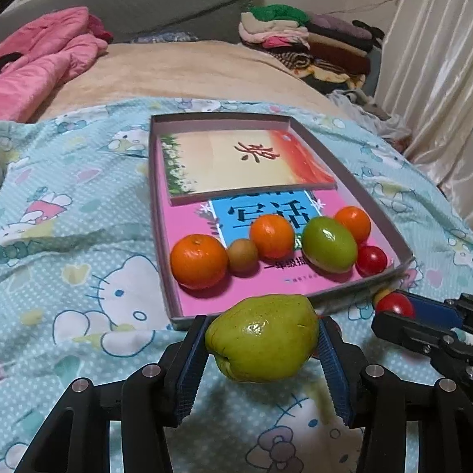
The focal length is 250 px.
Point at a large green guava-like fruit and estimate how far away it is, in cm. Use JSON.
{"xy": [262, 339], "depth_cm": 9.2}
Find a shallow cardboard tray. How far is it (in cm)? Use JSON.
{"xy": [370, 197], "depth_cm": 26.8}
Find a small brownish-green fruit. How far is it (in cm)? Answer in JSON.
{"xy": [243, 256], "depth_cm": 19.0}
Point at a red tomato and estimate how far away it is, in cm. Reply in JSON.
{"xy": [372, 260], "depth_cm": 21.4}
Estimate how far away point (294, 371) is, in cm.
9.6
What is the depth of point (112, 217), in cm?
18.8
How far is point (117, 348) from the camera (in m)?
0.13
